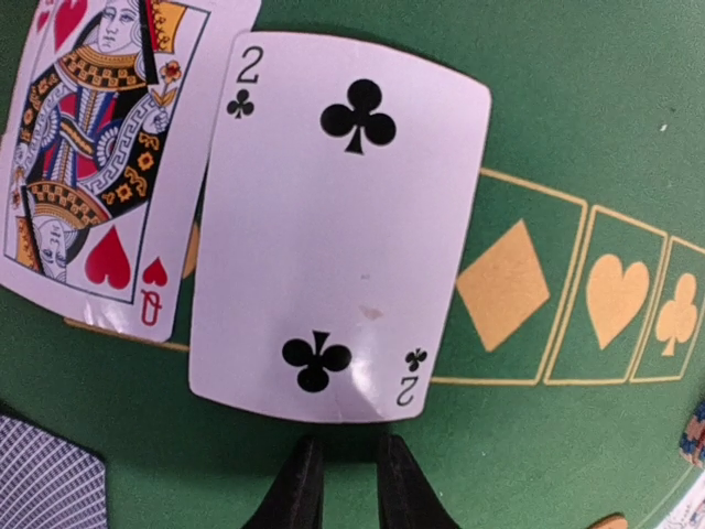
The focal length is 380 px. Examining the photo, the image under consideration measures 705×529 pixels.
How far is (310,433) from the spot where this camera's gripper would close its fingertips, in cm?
1.3

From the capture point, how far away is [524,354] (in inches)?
3.75

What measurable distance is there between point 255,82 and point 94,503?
0.133m

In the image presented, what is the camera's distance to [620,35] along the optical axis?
0.082 m

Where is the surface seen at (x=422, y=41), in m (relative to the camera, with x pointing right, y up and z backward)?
(0.017, 0.051, -0.076)

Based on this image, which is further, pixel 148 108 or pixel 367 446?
pixel 367 446

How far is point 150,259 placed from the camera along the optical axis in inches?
2.97

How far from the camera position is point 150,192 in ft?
0.236

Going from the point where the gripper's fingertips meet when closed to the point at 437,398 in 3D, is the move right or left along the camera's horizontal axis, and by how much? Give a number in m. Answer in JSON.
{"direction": "right", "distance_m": 0.023}

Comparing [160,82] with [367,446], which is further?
[367,446]

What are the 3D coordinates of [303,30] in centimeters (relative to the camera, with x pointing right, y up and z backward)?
(-1.0, 5.1, -7.2)

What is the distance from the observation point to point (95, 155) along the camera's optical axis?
0.066m

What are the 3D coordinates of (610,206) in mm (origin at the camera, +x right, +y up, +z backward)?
(77, 16, -91)

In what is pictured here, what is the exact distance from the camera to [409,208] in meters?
0.079

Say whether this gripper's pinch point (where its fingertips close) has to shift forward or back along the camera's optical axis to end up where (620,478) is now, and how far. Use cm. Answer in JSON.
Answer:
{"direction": "forward", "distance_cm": 2.6}

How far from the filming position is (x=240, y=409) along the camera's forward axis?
0.087m

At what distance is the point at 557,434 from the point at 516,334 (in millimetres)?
48

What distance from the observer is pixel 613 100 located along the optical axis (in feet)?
0.280

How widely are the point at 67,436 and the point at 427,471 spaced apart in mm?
109

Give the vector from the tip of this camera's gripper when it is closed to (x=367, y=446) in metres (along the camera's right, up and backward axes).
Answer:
(0.004, 0.001, 0.000)

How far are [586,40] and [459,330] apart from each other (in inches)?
3.60

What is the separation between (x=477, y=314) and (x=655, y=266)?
7.3 cm

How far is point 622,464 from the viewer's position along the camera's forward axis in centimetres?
11.7

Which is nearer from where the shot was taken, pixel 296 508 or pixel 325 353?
pixel 296 508
